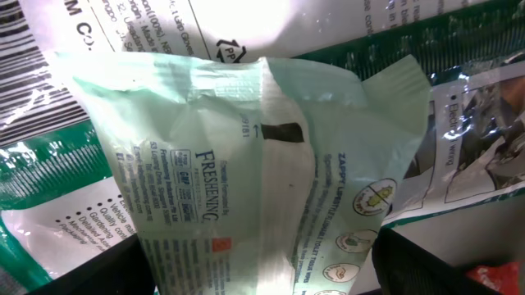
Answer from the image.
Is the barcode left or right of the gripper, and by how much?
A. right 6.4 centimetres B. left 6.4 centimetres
B. left 6.4 centimetres

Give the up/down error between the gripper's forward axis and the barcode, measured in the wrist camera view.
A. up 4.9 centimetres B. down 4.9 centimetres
A. up 4.9 centimetres

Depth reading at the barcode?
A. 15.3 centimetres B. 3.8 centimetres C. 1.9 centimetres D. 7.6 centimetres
D. 7.6 centimetres

